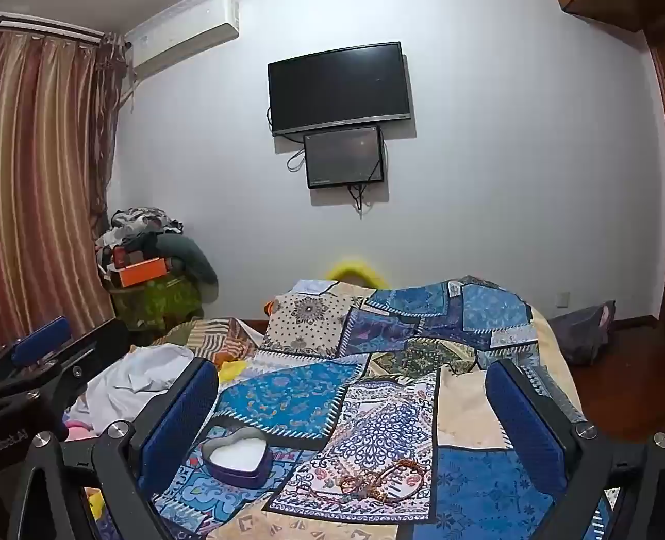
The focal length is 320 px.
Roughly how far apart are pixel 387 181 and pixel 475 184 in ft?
1.522

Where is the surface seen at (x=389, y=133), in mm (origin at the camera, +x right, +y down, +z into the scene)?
(290, -705, 1521)

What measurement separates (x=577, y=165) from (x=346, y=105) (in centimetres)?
130.7

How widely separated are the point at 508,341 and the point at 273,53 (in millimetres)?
1854

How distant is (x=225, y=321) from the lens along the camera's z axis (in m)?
1.291

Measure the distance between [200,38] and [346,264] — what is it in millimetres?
1734

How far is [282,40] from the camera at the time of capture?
1500mm

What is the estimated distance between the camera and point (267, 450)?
1.265 feet

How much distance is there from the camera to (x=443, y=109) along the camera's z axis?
1.420 metres

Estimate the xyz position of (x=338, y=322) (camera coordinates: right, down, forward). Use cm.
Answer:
(1.6, 14.5, 87.7)

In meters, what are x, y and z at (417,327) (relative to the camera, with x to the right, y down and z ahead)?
(0.238, 0.164, 0.867)

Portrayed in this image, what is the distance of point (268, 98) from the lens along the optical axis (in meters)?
1.613

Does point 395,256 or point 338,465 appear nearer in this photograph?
point 338,465

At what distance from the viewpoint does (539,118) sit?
4.237 feet

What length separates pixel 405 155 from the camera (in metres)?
1.532

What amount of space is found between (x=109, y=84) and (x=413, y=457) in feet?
9.028

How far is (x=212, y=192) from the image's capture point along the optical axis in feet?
6.037

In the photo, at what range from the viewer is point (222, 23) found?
140.2 centimetres

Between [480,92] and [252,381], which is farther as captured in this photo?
[480,92]

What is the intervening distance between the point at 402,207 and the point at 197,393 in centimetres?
160.6

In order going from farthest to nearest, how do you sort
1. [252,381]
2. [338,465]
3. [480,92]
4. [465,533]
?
[480,92] → [252,381] → [338,465] → [465,533]

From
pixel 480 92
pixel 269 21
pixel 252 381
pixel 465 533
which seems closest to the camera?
pixel 465 533

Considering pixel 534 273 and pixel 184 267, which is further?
pixel 184 267
